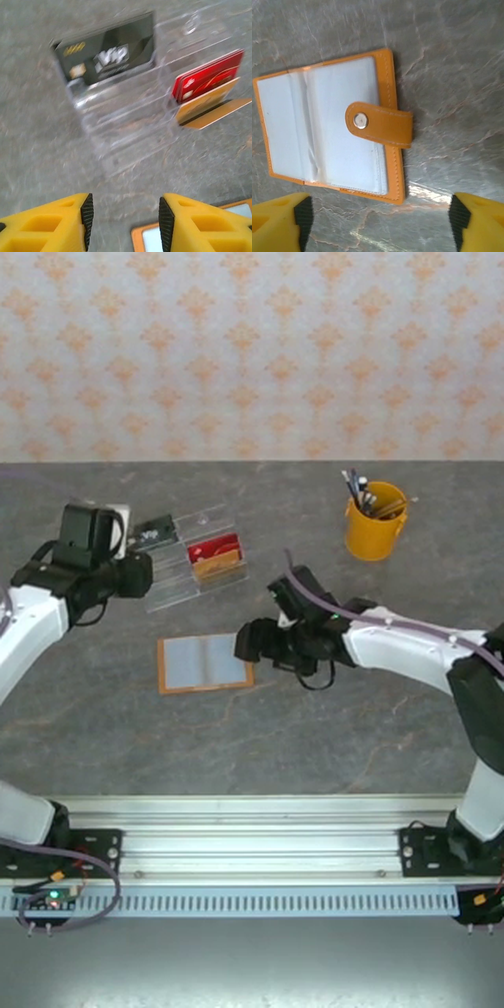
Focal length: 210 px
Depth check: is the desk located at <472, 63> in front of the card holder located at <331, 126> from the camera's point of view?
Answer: Yes
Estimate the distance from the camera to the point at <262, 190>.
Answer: 0.250 m
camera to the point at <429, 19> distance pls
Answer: 0.114 m
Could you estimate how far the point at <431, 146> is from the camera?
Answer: 0.127 m
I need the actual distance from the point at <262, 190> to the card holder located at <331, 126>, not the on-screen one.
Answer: 0.161 m
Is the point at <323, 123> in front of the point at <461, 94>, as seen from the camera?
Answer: No
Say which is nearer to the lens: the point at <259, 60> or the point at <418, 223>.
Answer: The point at <418, 223>
